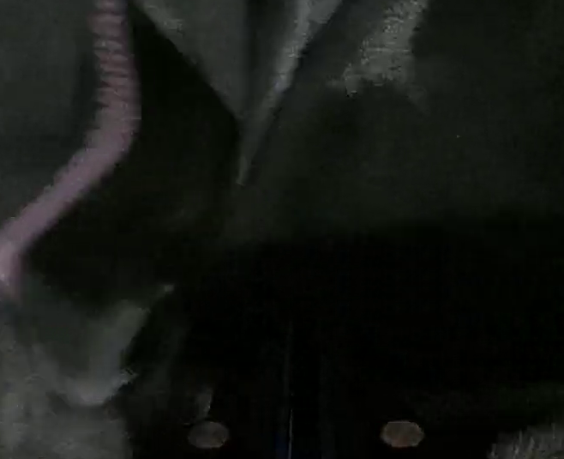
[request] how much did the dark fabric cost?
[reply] can't tell that from a photo
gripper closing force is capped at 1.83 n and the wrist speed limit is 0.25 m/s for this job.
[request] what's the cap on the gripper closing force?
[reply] 1.83 n
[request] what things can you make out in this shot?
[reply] dark fabric, a pinkish ribbed strip, two round spots
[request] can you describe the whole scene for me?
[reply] it's a very dark, blurry close-up of what looks like dark grey or black fabric with some folds. a pinkish ribbed strip bends down the left side, and two dull round spots sit near the bottom edge. much of the lower middle is almost pure black.
[request] Is the camera closer to the point near (478, 94) than to pixel (85, 413)? Yes or no?
[reply] Yes
